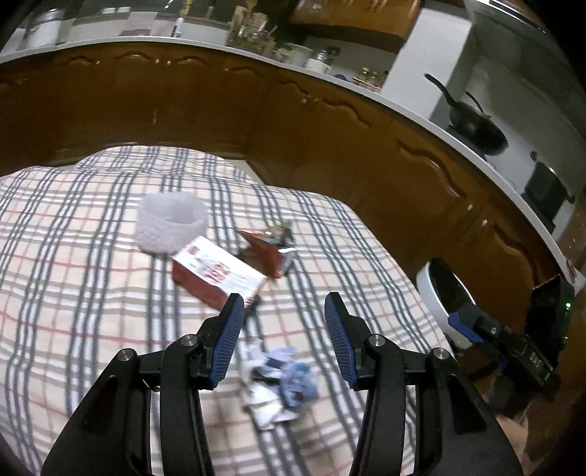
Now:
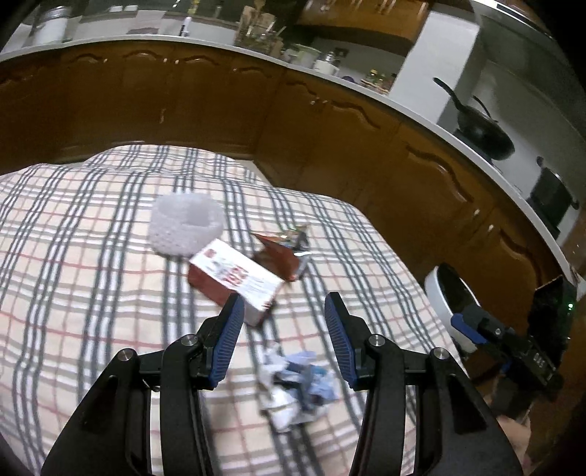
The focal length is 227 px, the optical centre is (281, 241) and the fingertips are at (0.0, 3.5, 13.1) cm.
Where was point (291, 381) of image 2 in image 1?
[272, 377]
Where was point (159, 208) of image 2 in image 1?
[145, 207]
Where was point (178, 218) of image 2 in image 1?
[163, 217]
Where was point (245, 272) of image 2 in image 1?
[227, 269]
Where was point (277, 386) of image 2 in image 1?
[258, 382]
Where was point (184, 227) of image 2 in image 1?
[169, 225]
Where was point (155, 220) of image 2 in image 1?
[141, 219]
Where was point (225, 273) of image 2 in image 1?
[207, 270]
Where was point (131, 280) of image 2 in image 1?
[118, 277]
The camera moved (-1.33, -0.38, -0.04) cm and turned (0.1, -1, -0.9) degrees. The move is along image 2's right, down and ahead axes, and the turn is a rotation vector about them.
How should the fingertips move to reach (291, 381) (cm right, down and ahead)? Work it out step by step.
Match in image 1: (272, 377)
Lens distortion: too large to triangulate
Depth ~ 15.1 cm
Right of the camera ~ 0.7 cm
Down from the camera ~ 10.9 cm
Offset = (right, down, depth) - fingertips = (0.7, 10.9, 15.1) - (0.0, 3.5, 13.1) = (0.7, 7.4, 2.0) cm
Would the fingertips close on that exact spot? no
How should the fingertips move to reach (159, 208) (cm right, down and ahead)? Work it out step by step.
Match in image 1: (145, 207)
Lens distortion: too large to triangulate
Depth ~ 20.8 cm
Right of the camera ~ -12.6 cm
Down from the camera ~ -3.4 cm
Offset = (right, down, depth) - fingertips = (-12.6, -3.4, 20.8) - (0.0, 3.5, 13.1) = (-12.6, -6.9, 7.7) cm
Would the fingertips close on that exact spot? no
